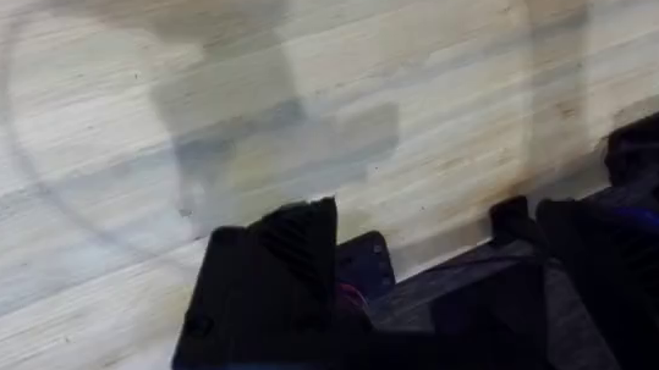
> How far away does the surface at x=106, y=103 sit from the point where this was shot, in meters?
It's about 0.337 m away.
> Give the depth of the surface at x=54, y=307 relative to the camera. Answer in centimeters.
Depth: 37.1 cm.
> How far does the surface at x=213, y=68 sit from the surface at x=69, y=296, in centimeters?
22.2 cm or so.
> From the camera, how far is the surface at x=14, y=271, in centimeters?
Approximately 35.3 cm.
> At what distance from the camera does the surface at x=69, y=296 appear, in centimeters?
The surface at x=69, y=296 sits about 37.2 cm away.
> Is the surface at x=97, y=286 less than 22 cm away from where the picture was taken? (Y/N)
N
